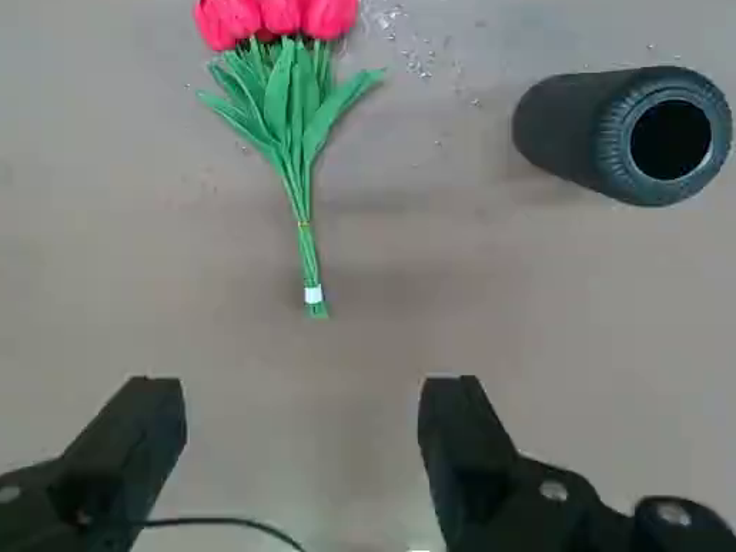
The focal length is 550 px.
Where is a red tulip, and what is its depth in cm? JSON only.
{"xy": [330, 16], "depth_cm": 48.8}
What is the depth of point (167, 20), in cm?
52.4
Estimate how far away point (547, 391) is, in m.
0.61
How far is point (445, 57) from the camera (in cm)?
53.2
